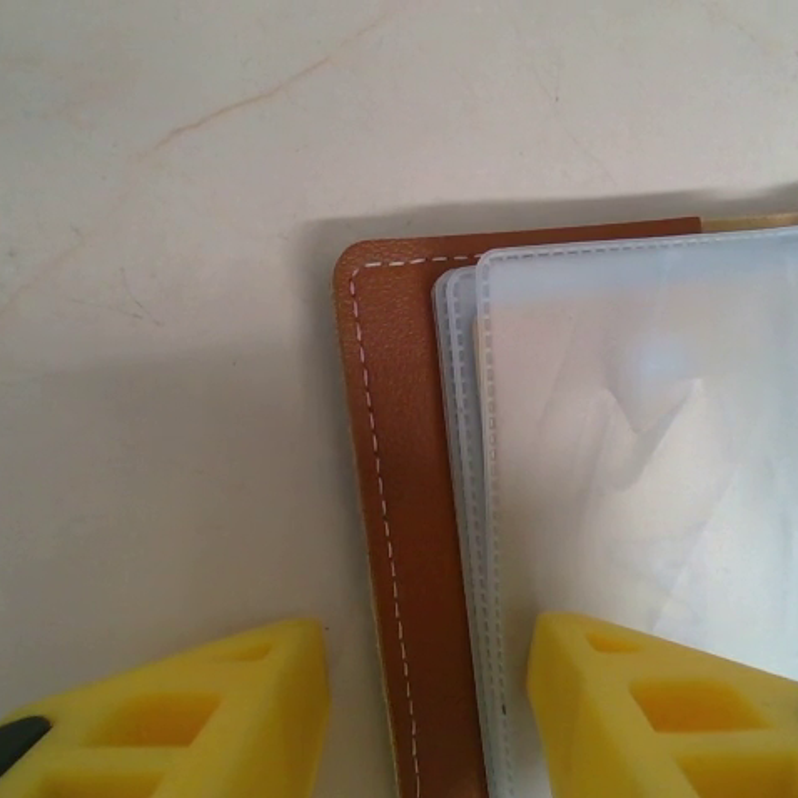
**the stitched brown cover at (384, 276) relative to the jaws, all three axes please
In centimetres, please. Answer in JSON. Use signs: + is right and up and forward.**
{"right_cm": -0.6, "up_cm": 4.9, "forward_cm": 1.6}

